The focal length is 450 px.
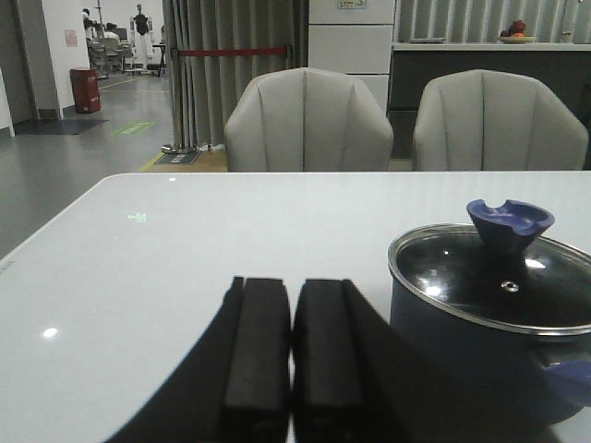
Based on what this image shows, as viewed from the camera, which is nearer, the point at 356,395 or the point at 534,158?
the point at 356,395

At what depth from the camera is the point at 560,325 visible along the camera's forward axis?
0.293 meters

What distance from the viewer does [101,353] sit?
39.7 centimetres

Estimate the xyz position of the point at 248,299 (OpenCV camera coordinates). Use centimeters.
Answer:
(-1.1, 2.2, 10.3)

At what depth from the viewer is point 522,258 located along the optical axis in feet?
1.132

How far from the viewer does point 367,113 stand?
1.283m

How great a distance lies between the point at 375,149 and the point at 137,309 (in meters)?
0.930

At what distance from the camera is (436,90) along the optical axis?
1.304m

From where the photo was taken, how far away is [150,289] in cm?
49.7

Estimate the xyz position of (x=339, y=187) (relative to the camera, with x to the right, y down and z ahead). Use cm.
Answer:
(7.8, -2.4, 82.1)

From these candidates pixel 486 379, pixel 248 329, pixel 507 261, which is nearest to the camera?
pixel 248 329

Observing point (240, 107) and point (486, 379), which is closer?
point (486, 379)

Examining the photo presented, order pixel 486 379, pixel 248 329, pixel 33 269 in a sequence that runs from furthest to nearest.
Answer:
pixel 33 269 > pixel 486 379 > pixel 248 329

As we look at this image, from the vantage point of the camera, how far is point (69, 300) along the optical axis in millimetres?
475

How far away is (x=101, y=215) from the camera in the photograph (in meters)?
0.691

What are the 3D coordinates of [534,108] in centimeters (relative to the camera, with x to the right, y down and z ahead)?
(67.1, -26.1, 128.8)

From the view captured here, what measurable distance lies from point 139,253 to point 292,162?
2.731ft

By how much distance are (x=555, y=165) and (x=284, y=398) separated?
1.389 m

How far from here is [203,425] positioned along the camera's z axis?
0.062m

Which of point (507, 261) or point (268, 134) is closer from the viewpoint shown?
point (507, 261)

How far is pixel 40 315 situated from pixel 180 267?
0.150m

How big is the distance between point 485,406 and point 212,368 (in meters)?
0.043

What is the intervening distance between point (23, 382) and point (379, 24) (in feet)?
9.949
